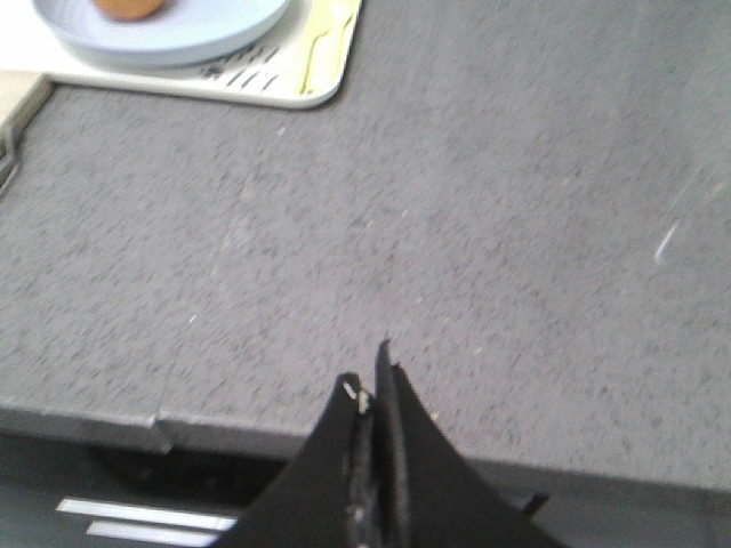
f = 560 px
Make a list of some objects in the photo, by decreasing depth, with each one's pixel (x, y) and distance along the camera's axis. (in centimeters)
- light blue plate: [181, 32]; 51.0 cm
- white cutting board: [260, 72]; 47.2 cm

